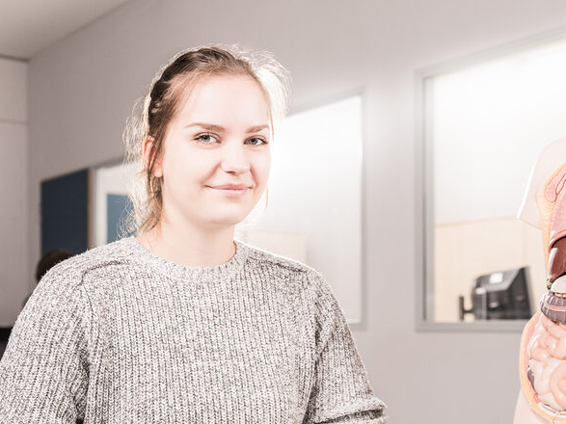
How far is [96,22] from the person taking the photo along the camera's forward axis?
6.12 metres

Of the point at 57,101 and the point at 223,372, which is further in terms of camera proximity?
the point at 57,101

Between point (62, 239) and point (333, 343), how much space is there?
5.41m

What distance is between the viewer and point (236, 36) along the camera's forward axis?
16.1 feet

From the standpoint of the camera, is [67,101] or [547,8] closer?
[547,8]

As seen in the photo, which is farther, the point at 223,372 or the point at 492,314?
the point at 492,314

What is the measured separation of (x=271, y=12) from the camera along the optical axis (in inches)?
186

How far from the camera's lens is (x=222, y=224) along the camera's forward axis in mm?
1159

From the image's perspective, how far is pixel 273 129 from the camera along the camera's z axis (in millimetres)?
1298

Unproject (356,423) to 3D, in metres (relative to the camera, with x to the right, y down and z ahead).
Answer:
(0.09, 0.27, 1.19)

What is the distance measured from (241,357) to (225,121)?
0.29 m

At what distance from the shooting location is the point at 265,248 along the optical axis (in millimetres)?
4753

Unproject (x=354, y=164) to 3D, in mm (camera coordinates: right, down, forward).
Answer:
(319, -218, 4336)

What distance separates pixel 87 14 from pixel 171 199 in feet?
16.8

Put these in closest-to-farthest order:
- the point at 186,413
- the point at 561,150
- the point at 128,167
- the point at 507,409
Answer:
1. the point at 186,413
2. the point at 128,167
3. the point at 561,150
4. the point at 507,409

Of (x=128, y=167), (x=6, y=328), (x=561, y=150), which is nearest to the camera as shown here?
(x=128, y=167)

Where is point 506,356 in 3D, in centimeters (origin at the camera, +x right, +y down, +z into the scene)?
(79, 51, 345)

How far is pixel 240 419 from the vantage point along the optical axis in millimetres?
1117

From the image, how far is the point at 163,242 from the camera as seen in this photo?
1201 mm

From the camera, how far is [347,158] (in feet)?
14.4

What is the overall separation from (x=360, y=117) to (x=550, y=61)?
955mm

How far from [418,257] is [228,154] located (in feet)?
9.09

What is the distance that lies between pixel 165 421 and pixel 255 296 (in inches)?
8.1
